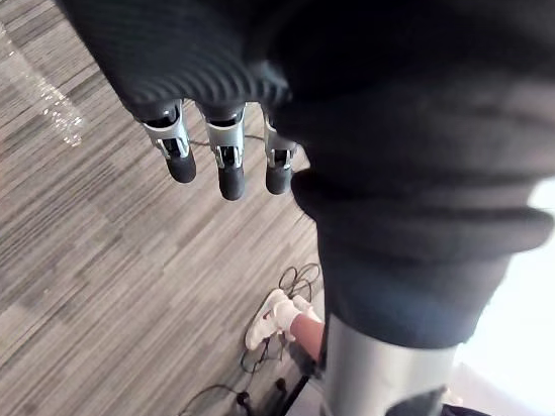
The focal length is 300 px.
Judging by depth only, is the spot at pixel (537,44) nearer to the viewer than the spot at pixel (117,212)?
Yes.
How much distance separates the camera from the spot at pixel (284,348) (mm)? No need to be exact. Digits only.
1305
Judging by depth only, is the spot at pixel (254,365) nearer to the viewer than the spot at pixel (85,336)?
No.
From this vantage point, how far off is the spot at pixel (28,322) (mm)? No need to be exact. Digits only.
643
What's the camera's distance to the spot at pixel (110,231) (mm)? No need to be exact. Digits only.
695
